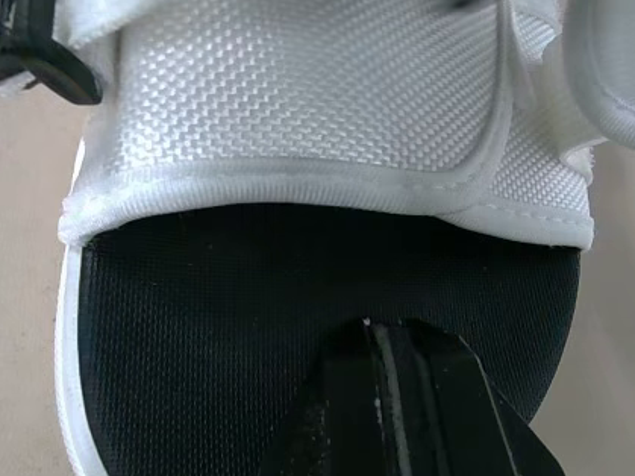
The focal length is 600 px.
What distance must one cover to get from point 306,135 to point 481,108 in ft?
0.113

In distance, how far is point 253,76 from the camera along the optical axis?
0.081 metres

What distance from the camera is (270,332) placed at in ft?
0.298

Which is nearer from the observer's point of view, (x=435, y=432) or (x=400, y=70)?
(x=435, y=432)

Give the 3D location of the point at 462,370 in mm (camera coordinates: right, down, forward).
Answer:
(17, 16, 68)

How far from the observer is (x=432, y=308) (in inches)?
4.05

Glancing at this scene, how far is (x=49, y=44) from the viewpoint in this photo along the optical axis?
0.073 metres

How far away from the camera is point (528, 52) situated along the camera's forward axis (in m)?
0.110

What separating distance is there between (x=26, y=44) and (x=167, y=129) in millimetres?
18

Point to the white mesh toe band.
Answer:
(320, 114)

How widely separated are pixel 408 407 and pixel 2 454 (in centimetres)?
7.4

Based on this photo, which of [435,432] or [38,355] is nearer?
[435,432]

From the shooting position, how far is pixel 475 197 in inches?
3.90

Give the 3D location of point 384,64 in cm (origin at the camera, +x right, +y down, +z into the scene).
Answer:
(1.0, -2.6, 9.0)

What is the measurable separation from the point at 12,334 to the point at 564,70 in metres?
0.109

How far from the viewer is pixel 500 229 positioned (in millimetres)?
104

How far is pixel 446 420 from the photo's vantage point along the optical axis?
62 millimetres
